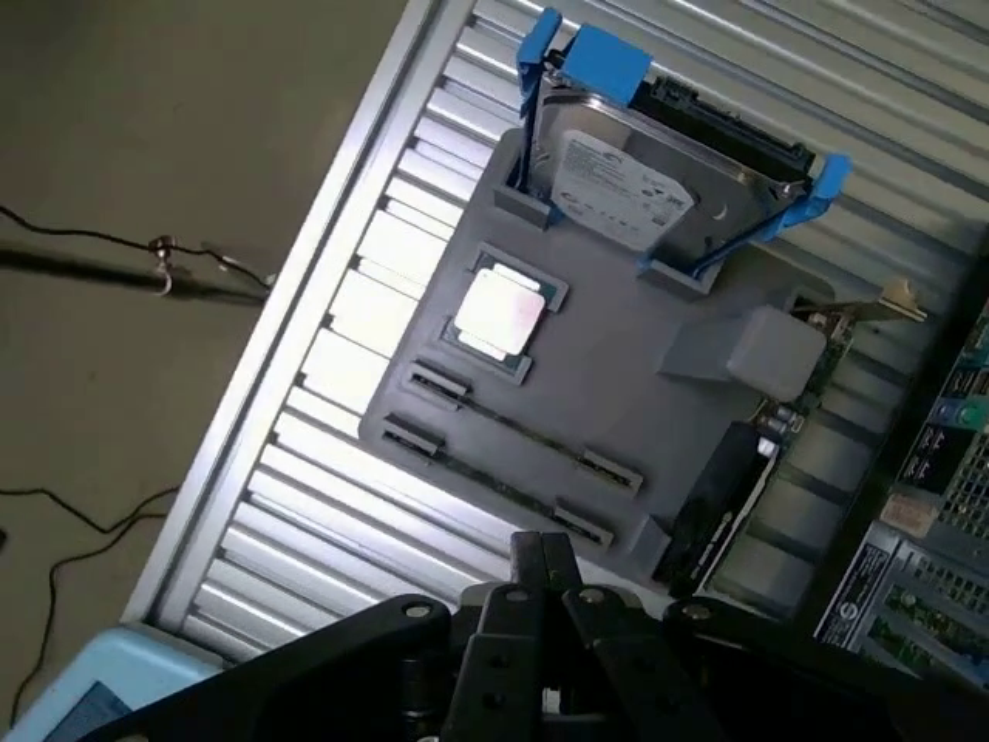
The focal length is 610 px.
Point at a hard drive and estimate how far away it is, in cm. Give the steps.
Pixel: (665, 173)
Endpoints: (538, 105), (763, 222)
Apparent size = sqrt((763 - 538)^2 + (222 - 105)^2) = 254 px
Actual size: about 9.7 cm
Depth = focal length * actual size / apparent size = 610 * 9.7 / 254 = 23.3 cm
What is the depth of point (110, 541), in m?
1.268
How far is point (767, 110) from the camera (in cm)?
35.9
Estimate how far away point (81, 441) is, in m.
1.268
